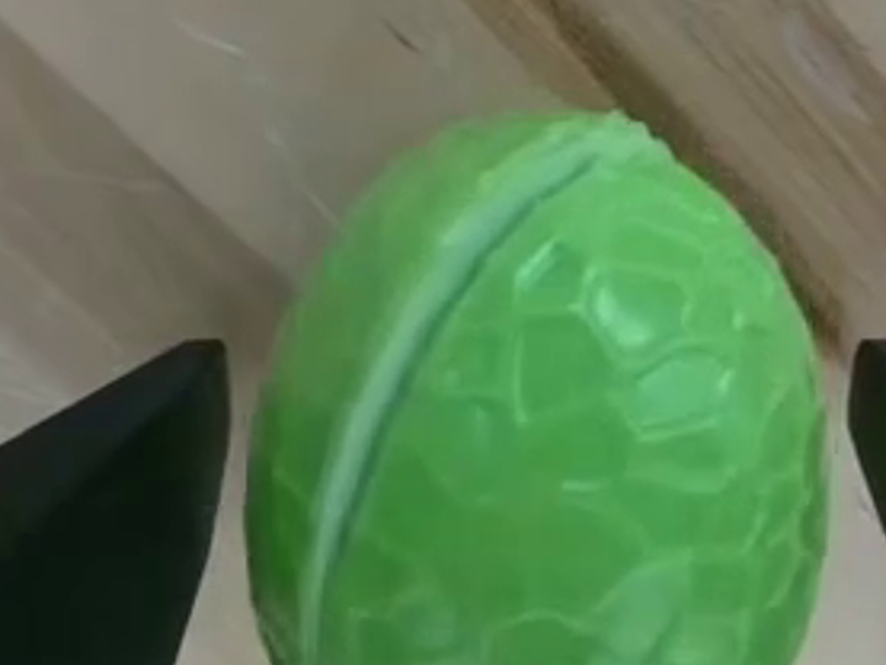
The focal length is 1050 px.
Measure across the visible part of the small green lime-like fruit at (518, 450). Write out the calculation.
True span: about 5.0 cm
Edges: (254, 450), (820, 450)
Span in pixels = 820 - 254 = 566 px
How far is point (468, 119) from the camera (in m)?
0.105
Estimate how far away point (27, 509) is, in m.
0.068
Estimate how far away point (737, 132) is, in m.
0.108
